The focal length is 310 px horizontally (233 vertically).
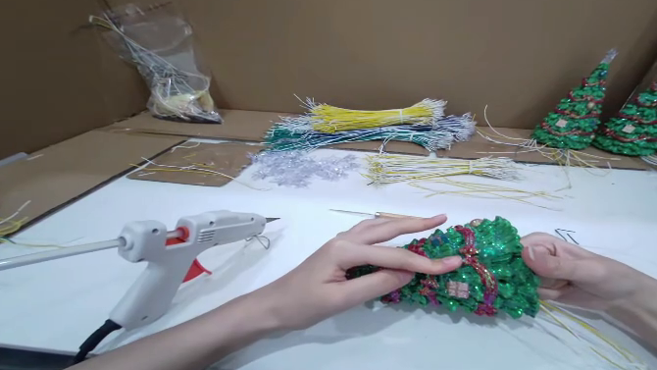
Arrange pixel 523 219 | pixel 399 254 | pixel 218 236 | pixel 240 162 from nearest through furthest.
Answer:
pixel 399 254
pixel 218 236
pixel 523 219
pixel 240 162

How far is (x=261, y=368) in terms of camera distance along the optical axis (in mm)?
224

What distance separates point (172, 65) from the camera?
2.179 ft

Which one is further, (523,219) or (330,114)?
(330,114)

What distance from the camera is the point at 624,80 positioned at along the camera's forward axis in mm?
456

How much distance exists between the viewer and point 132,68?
696 millimetres

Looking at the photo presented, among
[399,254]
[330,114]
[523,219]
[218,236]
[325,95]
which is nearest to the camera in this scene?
[399,254]

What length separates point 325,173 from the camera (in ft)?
1.50

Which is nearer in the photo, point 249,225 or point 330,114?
point 249,225

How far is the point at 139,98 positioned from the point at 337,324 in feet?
2.34

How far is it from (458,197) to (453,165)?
8.5cm

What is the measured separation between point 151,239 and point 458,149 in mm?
454

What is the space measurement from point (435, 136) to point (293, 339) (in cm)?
43.9

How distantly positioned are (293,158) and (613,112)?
0.58 meters

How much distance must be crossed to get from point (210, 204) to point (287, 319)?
0.26 m

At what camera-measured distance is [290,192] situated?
42.6 cm

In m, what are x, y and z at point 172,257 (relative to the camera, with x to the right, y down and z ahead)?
(-0.114, 0.073, 0.254)

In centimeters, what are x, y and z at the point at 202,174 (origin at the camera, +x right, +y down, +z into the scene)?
(-16.9, -1.9, 47.5)

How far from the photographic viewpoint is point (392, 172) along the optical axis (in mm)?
436

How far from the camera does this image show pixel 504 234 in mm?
203

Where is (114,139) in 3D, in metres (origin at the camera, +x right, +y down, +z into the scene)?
(-0.349, -0.099, 0.605)

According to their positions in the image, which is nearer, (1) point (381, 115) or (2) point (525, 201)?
(2) point (525, 201)

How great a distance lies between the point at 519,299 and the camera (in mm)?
180
